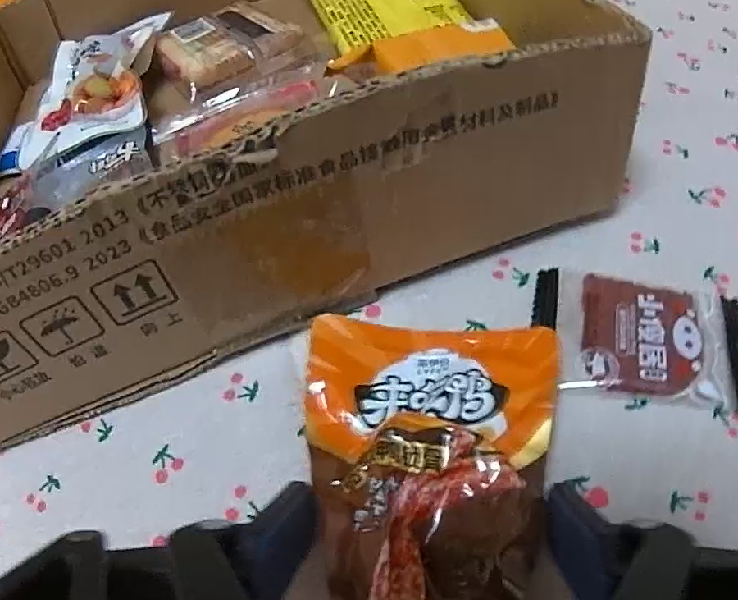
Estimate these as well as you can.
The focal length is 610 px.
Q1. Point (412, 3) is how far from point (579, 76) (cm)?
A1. 13.6 centimetres

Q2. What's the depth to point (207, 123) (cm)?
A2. 21.6 centimetres

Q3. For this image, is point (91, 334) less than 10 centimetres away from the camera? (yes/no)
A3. no

